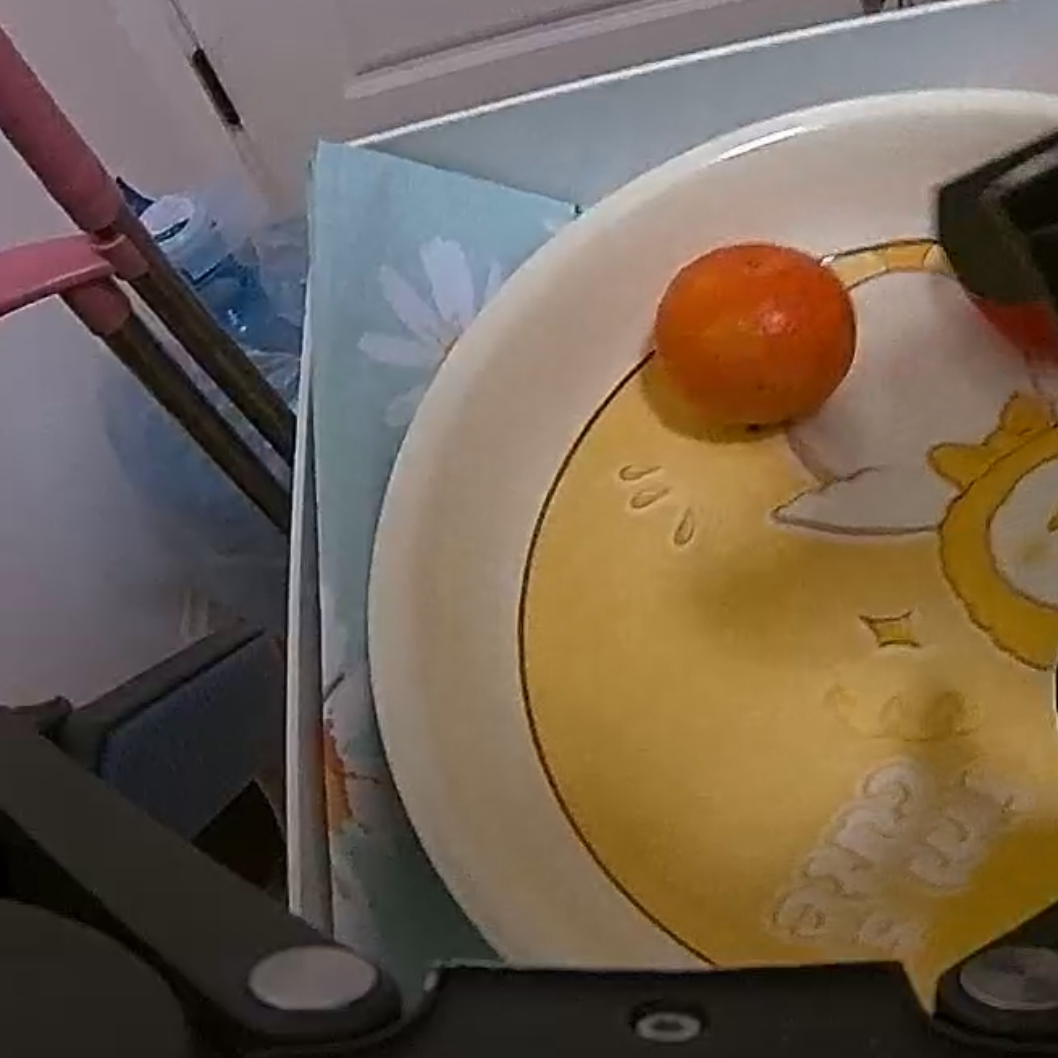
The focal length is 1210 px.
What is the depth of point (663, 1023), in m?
0.059
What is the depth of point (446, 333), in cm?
24.7
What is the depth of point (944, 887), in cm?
18.1
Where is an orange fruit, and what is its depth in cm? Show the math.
Position in the image: (751, 336)
Opposite edges: (653, 335), (855, 335)
Span in pixels = 855 - 653 = 202 px
Real span ~ 3.9 cm
Distance = focal length * real span / span in pixels = 1210 * 3.9 / 202 = 23.4 cm
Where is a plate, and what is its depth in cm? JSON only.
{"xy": [706, 701], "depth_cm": 20.9}
